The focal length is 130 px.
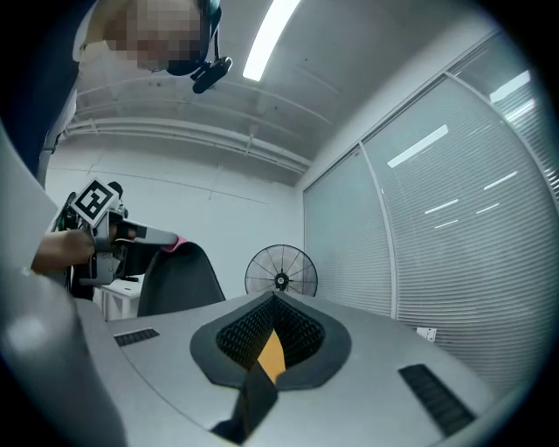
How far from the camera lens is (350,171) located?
1154 millimetres

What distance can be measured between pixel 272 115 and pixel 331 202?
1.811 metres

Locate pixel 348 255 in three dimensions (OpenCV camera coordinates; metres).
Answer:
(0.589, 0.244, 1.023)

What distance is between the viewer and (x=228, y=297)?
52.43 inches

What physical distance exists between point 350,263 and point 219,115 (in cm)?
283.7

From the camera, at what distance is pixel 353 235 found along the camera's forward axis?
40.33 inches

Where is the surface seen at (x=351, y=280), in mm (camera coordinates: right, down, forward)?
(583, 436, 940)

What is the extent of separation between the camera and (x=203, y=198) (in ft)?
5.104

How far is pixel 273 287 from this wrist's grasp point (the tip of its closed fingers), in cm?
132.2

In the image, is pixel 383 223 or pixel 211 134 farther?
pixel 211 134

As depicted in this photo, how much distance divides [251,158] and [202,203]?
1.132 meters

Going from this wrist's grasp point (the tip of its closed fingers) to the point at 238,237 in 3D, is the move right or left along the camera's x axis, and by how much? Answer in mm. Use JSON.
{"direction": "left", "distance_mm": 487}

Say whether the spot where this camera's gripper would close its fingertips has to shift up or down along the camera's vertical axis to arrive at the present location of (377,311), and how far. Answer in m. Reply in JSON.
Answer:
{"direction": "down", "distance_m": 0.516}

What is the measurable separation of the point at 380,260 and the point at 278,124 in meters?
2.437

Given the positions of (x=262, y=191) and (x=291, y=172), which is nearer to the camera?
(x=262, y=191)

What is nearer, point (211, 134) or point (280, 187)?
point (211, 134)

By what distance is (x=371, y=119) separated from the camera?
0.902 meters

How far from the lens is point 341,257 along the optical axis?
3.597ft

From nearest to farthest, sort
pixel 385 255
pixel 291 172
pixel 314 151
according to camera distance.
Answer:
pixel 385 255, pixel 314 151, pixel 291 172

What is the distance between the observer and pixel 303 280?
1.242 metres

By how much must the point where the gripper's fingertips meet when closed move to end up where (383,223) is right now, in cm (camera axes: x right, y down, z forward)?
(75.0, -7.6, 68.6)

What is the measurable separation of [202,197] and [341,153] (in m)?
1.761

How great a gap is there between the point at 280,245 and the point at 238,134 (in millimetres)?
1449

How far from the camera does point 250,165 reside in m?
1.993

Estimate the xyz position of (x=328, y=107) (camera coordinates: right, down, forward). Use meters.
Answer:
(0.762, -1.811, 1.543)

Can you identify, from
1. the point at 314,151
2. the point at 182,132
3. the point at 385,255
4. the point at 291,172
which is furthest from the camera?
the point at 291,172

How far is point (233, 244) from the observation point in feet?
5.050
